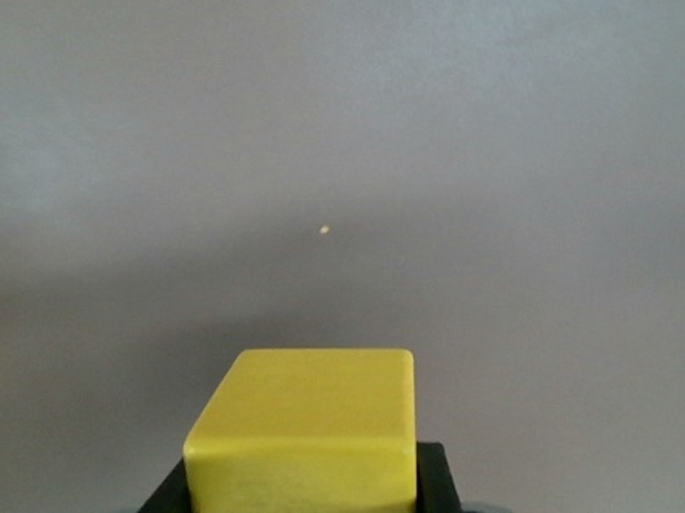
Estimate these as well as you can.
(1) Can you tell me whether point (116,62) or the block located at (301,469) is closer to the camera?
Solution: block located at (301,469)
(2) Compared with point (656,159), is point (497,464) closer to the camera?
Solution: nope
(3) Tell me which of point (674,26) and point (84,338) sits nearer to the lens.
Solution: point (674,26)
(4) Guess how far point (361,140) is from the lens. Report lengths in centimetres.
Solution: 38.6
